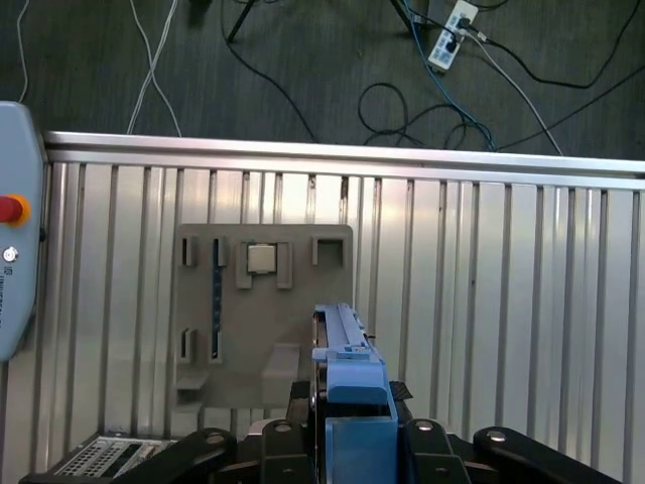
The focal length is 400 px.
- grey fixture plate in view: Y
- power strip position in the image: (448, 34)
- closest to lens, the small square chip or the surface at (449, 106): the small square chip
